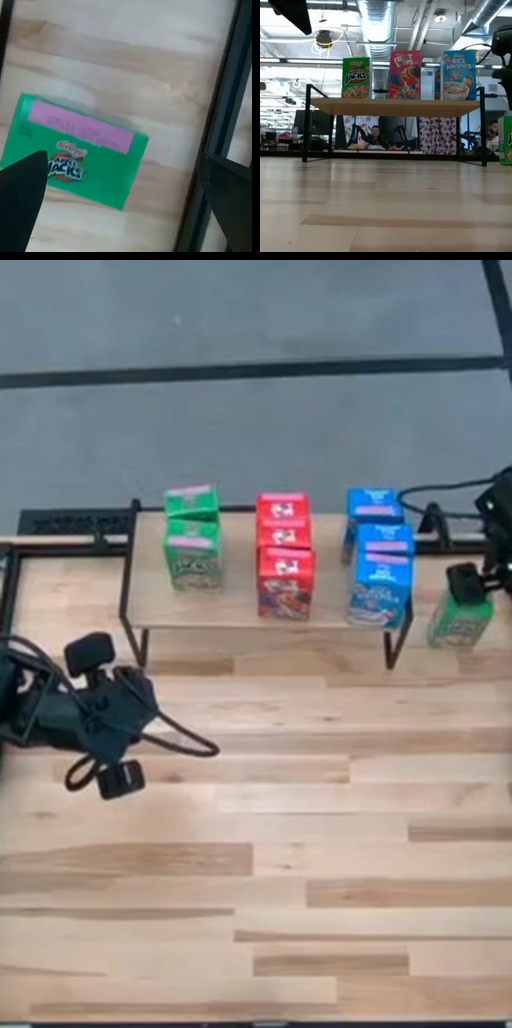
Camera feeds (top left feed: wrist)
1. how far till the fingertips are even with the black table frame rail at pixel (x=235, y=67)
That'd be 0.126 meters.
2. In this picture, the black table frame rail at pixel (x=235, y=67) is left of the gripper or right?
It's right for the black table frame rail at pixel (x=235, y=67).
